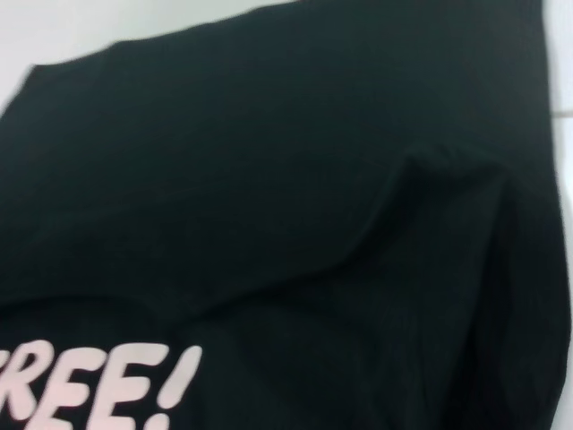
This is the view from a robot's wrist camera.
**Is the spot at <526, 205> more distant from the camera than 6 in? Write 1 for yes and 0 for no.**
1

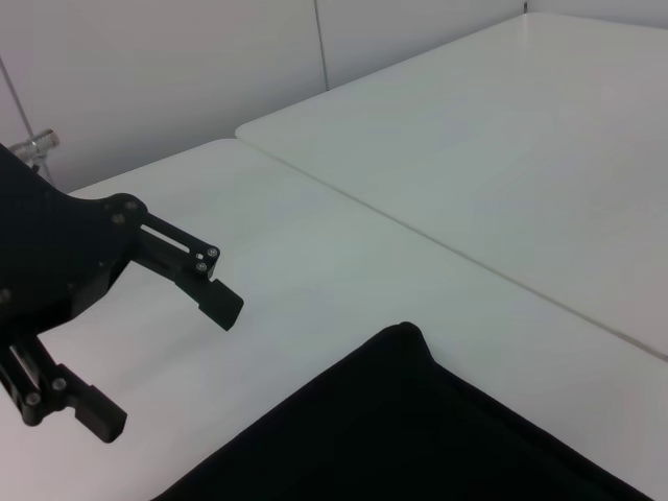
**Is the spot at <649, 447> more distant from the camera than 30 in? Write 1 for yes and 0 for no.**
0

